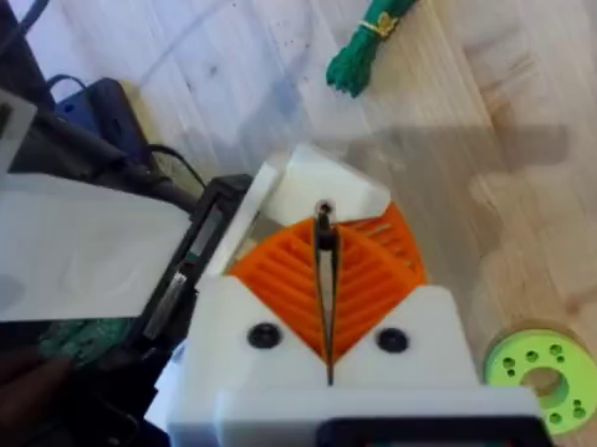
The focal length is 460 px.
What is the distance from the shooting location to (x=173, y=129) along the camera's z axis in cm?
42.5

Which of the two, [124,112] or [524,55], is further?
[124,112]

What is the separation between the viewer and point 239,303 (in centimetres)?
15.4

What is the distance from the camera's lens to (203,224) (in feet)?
0.717

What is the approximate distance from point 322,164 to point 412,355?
11.1 cm

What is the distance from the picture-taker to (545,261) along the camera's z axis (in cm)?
37.0

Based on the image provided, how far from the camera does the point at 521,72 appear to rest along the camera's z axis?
0.351 metres

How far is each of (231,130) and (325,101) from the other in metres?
0.089

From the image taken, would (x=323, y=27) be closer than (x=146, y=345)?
No

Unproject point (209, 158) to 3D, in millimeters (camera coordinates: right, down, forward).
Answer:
(-81, -60, 421)

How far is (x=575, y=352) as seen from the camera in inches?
14.10

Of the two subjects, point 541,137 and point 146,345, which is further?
point 541,137

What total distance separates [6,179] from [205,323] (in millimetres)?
87

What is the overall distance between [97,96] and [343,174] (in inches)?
12.16

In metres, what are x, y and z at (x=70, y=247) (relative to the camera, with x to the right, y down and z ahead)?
(-0.090, 0.010, 0.185)

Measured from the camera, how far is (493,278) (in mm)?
381

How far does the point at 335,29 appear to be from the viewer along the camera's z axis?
378 mm

